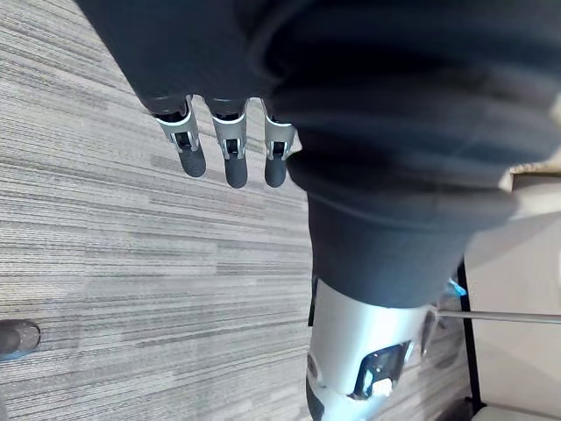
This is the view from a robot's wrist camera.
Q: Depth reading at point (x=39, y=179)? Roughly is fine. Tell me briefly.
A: Around 47 cm.
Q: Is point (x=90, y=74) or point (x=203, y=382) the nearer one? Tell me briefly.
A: Point (x=90, y=74), by the look of it.
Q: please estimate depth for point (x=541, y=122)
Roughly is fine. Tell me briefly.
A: That's 5 cm.
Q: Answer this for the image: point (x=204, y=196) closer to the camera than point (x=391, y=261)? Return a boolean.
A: False
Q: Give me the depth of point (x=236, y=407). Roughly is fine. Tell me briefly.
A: It's about 66 cm away.
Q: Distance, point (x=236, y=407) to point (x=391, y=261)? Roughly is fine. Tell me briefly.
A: About 76 cm.
